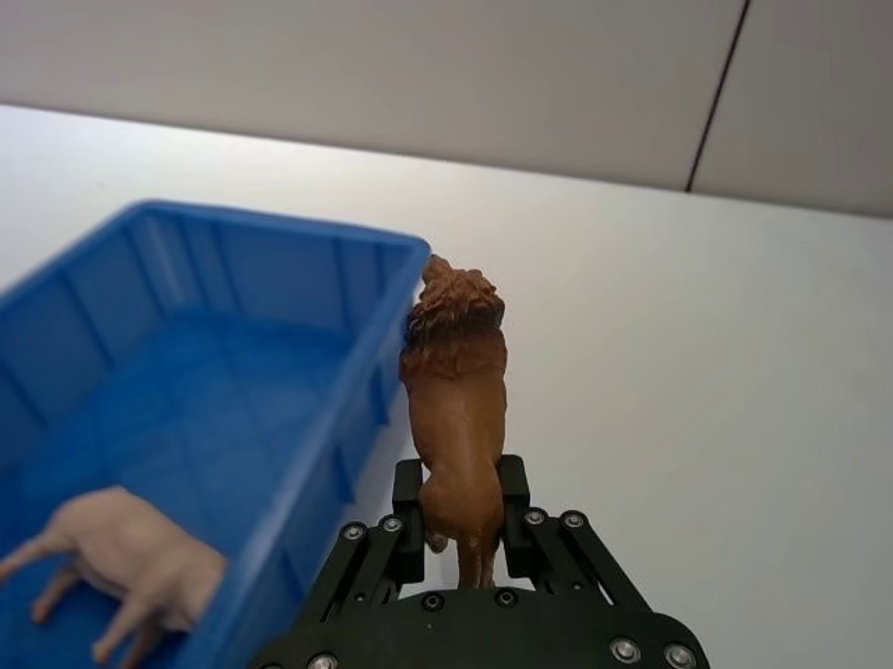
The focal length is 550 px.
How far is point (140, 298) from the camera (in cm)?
31.2
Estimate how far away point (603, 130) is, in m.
0.48
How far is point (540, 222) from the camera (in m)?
0.43
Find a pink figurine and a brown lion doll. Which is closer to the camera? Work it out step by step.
Pink figurine: pixel (119, 556), depth ≈ 19.0 cm
Brown lion doll: pixel (455, 378), depth ≈ 16.5 cm
Depths: 16.5 < 19.0
Closer: brown lion doll
